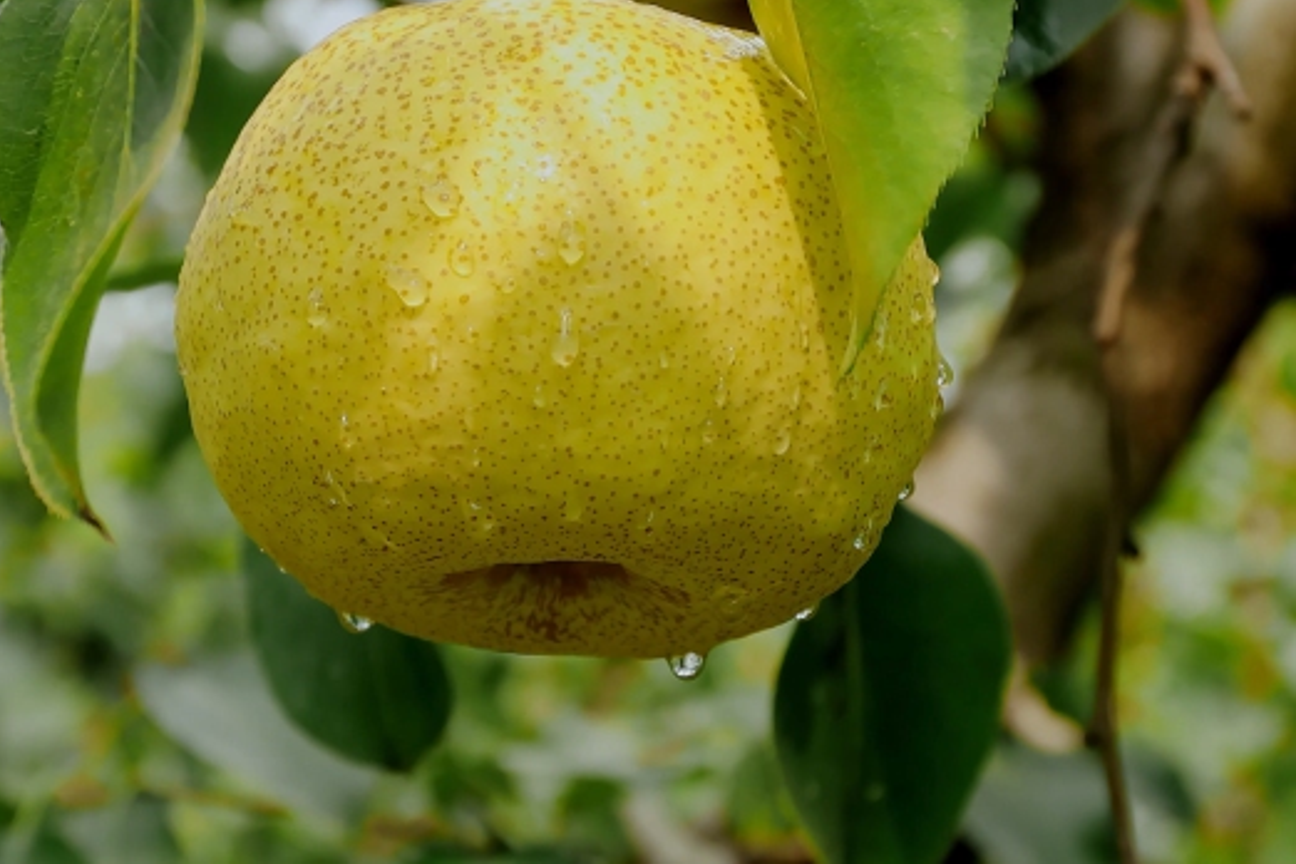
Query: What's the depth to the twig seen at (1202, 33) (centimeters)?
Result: 36.3
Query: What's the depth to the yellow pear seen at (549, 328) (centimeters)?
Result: 25.3
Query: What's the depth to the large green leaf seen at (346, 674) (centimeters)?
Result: 36.2
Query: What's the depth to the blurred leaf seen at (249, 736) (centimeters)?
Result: 41.9
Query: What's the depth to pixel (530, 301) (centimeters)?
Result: 25.3
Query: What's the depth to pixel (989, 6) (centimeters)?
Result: 24.7
